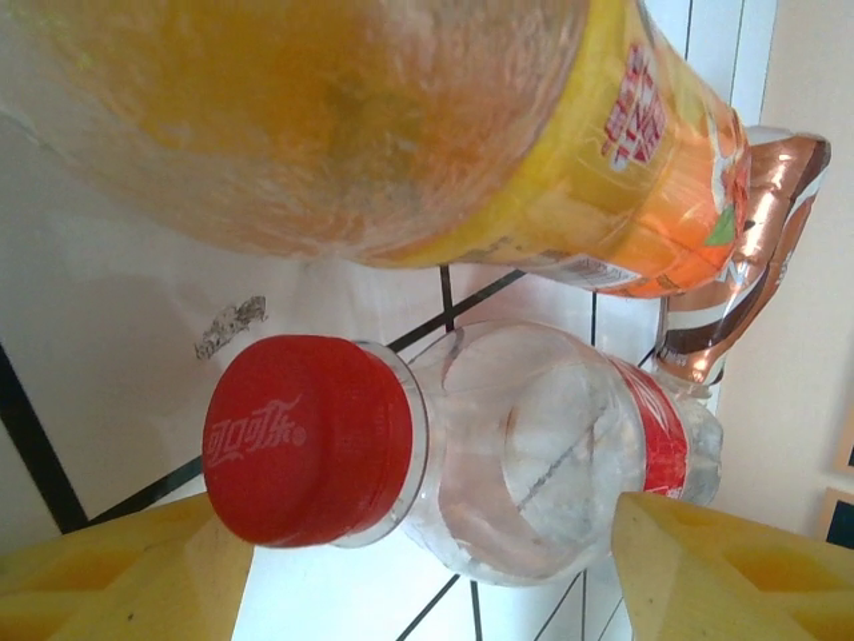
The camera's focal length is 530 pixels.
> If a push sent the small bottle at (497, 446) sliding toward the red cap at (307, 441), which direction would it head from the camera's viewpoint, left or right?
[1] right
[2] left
[2]
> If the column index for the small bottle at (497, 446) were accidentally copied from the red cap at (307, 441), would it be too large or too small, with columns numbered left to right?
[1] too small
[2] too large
[1]
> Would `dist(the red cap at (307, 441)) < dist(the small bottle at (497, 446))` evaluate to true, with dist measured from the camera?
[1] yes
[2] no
[1]
